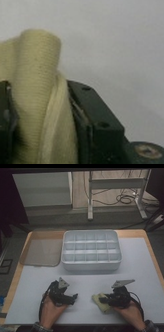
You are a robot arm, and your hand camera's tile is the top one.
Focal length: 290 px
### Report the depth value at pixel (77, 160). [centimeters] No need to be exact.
9 centimeters.

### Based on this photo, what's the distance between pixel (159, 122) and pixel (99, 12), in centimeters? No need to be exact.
6 centimeters.

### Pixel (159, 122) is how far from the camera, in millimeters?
117 millimeters.

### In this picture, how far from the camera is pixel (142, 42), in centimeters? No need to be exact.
13 centimeters.

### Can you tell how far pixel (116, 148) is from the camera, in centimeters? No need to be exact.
8 centimeters.

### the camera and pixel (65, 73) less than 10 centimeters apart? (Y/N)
N.

